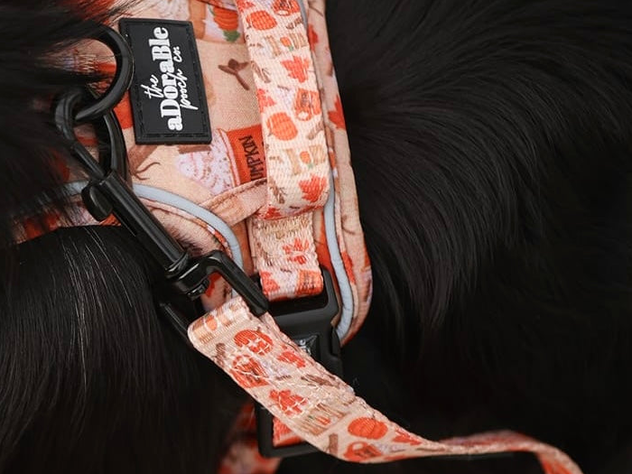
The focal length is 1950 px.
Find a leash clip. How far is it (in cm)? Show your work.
Position in the image: (136, 215)
Opposite edges: (62, 94), (260, 316)
Size in the image = sqrt((260 - 62)**2 + (316 - 94)**2) = 297 px
True size ~ 8.3 cm
Depth = focal length * true size / size in the image = 1950 * 8.3 / 297 = 54.5 cm
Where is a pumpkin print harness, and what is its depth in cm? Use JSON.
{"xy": [207, 163], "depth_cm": 55.7}
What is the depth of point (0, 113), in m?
0.524
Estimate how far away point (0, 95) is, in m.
0.526
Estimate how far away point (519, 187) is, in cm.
58.5
